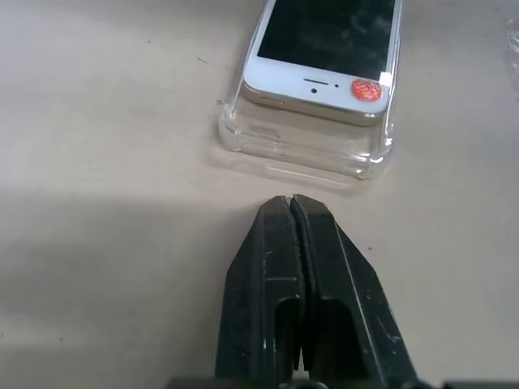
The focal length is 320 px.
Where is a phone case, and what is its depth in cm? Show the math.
Pixel: (336, 150)
Endpoints: (228, 95), (393, 145)
Apparent size = √((393 − 228)² + (145 − 95)²) = 172 px
Real size ≈ 6.4 cm
Depth = focal length × real size / apparent size = 320 × 6.4 / 172 = 11.9 cm
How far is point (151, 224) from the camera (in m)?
0.101
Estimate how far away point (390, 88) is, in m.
0.118
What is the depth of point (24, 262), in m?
0.095
